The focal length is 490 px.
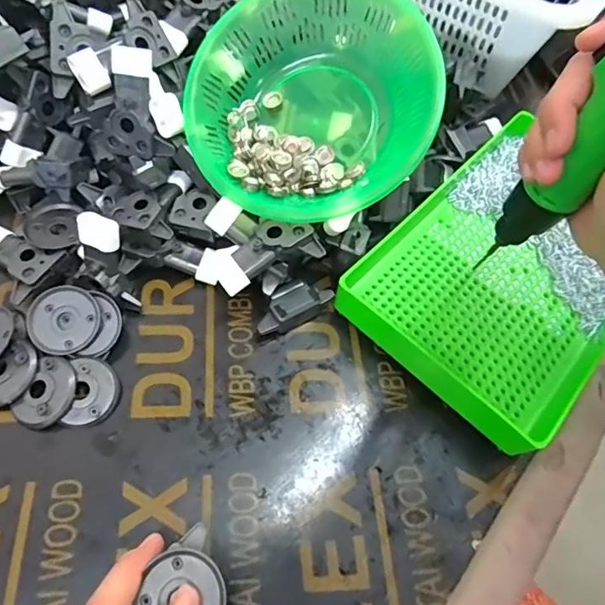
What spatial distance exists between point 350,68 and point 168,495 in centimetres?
30.4

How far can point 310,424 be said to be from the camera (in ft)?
1.005

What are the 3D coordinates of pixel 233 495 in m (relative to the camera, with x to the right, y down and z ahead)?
(-0.040, 0.110, 0.281)

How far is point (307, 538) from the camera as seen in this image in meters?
0.276

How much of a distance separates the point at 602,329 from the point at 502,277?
7.2 centimetres

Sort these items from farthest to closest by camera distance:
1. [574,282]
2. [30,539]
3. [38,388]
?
[574,282] > [38,388] > [30,539]

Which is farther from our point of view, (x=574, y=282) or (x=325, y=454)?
(x=574, y=282)

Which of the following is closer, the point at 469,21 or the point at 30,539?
the point at 30,539

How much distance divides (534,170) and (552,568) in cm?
102.8

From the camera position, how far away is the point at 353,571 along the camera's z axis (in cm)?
27.1

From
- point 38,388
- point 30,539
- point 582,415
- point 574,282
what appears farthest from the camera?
point 574,282

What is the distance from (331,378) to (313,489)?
6.9 cm

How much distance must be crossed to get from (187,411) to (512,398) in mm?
205

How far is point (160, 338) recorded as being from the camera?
0.320 metres

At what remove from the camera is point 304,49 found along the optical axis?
0.341m

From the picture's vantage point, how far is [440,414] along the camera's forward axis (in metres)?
0.321

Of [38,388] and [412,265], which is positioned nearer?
[38,388]

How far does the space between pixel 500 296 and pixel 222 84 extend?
0.245m

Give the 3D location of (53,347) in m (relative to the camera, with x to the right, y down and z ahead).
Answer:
(-0.154, 0.028, 0.294)

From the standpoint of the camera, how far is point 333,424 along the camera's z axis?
30.8 cm

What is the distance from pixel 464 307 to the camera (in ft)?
1.131

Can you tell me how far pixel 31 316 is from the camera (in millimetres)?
294

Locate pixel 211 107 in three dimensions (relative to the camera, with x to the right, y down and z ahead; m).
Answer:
(-0.062, -0.133, 0.322)
